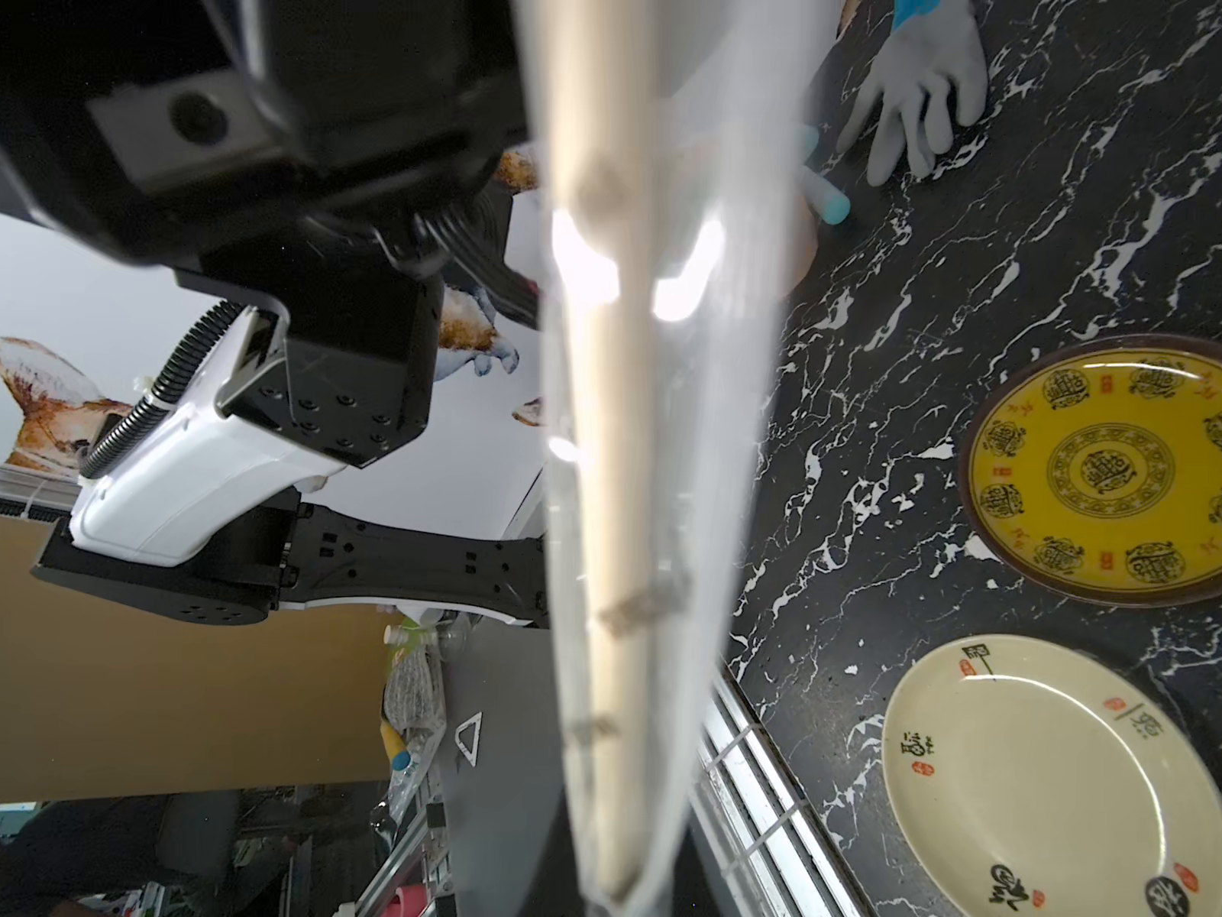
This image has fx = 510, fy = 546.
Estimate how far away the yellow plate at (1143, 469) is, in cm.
27.5
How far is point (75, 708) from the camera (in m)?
0.787
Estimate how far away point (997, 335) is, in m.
0.374
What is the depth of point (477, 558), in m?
0.443
